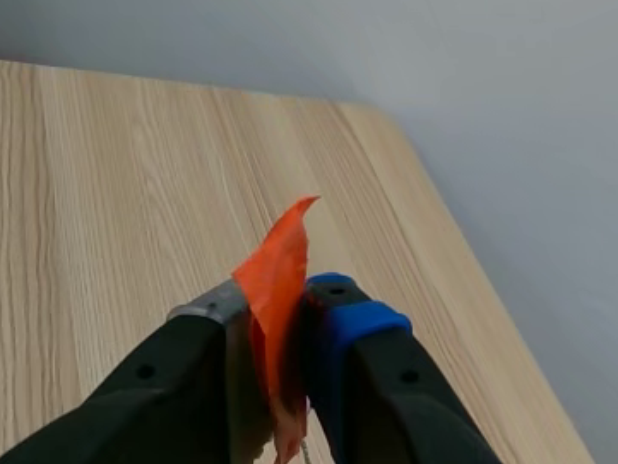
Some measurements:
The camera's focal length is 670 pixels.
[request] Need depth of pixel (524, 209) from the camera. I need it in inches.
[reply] 34 in
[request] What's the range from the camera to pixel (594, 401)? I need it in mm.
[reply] 1006 mm
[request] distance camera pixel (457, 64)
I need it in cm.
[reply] 77 cm
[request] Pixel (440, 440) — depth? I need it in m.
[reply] 0.07 m
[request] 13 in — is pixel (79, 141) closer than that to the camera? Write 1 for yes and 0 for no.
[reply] 0
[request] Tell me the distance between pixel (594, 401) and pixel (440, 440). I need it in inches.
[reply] 42 in
